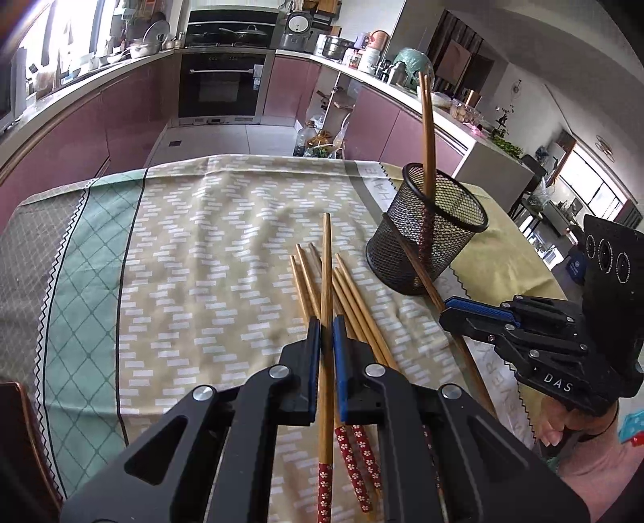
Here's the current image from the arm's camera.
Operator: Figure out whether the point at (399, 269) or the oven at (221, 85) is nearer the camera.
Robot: The point at (399, 269), it seems.
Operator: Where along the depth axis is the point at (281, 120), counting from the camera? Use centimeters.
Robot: The depth is 217.1 centimeters.
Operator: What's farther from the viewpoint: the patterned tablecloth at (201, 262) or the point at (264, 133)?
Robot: I think the point at (264, 133).
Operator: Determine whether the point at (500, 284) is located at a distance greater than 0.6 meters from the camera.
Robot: No
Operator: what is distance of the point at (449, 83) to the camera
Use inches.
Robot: Depth: 105.1 inches.
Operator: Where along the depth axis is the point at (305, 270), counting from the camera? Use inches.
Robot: That's 8.5 inches.
